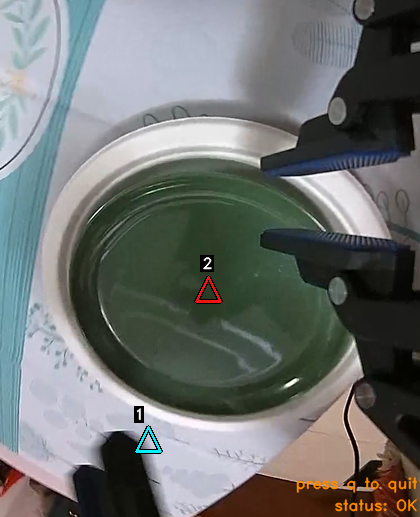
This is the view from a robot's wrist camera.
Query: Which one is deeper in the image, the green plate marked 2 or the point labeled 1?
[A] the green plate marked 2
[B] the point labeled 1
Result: B
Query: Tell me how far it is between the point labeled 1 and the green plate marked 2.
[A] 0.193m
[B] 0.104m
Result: A
